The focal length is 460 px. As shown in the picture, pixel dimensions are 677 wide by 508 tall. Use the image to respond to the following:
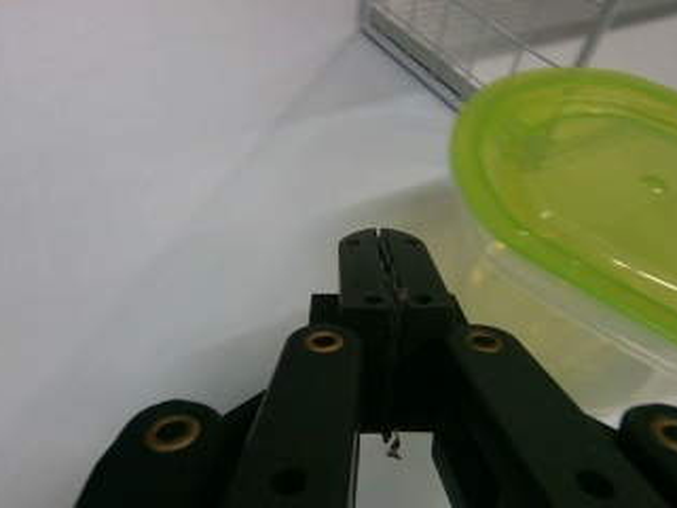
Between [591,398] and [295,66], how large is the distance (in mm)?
215

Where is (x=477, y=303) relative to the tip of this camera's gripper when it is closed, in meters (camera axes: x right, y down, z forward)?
(0.035, 0.008, 0.030)

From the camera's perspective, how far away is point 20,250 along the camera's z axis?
0.16 m

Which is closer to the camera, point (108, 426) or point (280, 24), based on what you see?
point (108, 426)

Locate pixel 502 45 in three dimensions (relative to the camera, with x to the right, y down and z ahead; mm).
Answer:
(93, -118, 261)

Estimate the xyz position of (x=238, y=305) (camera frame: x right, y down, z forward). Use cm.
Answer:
(-3.3, 1.7, 15.1)

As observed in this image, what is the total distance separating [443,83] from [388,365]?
0.21 meters

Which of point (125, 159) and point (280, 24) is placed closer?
point (125, 159)

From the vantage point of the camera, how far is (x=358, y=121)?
226 millimetres

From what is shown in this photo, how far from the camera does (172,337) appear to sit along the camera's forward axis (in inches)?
5.58

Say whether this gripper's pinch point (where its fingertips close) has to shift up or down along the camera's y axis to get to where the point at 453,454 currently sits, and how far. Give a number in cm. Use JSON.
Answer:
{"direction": "down", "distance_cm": 2.2}

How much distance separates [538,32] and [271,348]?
0.831ft

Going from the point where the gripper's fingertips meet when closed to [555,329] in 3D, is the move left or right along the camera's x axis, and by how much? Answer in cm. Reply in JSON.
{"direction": "right", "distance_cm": 5.9}

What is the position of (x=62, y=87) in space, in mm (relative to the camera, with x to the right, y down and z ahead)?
(-137, -83, 226)

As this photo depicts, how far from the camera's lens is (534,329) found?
141 millimetres

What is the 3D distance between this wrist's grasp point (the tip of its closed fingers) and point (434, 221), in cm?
8.0

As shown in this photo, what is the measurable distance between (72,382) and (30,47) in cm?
21.2

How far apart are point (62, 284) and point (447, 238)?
13.8cm

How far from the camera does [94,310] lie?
0.15 m

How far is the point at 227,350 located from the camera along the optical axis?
14.0cm

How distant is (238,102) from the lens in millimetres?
228

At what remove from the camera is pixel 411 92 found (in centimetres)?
24.8

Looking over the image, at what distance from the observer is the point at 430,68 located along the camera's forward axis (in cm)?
25.5

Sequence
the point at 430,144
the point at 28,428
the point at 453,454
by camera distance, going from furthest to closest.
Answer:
the point at 430,144 > the point at 28,428 > the point at 453,454

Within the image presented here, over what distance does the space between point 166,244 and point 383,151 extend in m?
0.10

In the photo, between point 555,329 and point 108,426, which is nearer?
point 108,426

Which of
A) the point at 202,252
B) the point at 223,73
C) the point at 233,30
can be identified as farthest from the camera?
the point at 233,30
